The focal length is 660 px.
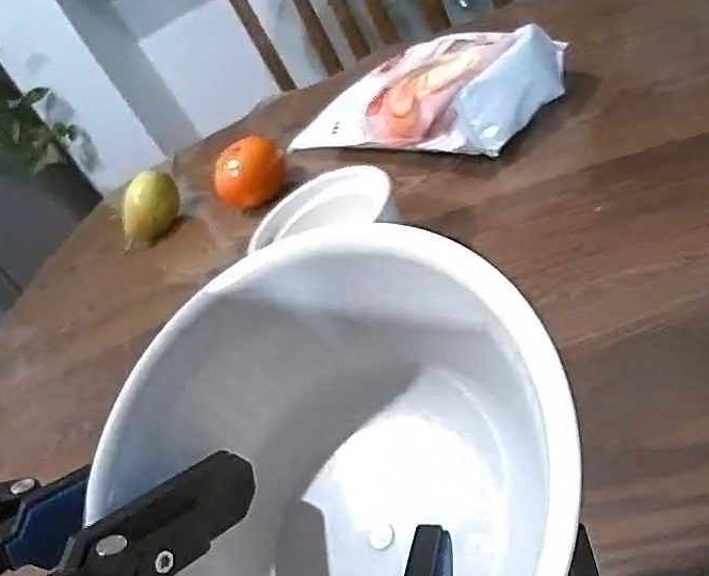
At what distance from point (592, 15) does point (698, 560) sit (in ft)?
1.620

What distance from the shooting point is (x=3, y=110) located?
134.9 cm

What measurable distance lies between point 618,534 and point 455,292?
0.477 ft

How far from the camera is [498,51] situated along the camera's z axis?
403 mm

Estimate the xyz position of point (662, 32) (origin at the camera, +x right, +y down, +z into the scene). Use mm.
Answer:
(233, -213, 457)

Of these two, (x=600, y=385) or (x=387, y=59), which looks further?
(x=387, y=59)

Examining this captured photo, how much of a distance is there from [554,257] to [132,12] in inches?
58.03

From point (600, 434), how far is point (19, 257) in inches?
56.76

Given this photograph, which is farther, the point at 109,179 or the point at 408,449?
the point at 109,179

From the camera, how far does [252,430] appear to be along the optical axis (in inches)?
6.81

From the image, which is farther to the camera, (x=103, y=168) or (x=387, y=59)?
(x=103, y=168)

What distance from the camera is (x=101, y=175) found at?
1.586 meters

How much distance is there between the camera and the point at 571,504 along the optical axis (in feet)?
0.289

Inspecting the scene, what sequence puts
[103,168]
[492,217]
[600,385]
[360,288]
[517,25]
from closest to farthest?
[360,288]
[600,385]
[492,217]
[517,25]
[103,168]

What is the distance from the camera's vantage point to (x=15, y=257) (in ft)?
4.493

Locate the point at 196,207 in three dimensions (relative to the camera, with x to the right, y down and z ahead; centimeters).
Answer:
(-15.2, -7.8, 61.5)

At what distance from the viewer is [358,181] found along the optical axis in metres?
0.368

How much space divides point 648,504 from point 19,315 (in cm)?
70.4

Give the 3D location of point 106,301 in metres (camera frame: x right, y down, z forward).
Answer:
(-0.232, 0.007, 0.581)

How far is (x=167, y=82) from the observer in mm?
1592

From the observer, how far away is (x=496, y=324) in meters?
0.114

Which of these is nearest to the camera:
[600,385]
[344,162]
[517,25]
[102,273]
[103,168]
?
[600,385]

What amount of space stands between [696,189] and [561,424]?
0.279m
